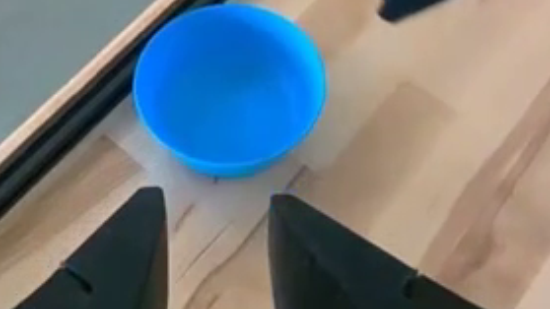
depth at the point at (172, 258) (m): 0.398
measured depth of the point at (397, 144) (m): 0.440
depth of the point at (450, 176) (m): 0.432
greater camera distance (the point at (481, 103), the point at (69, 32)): point at (69, 32)
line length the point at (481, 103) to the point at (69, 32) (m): 1.246
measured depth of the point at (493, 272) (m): 0.406
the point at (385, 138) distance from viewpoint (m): 0.440
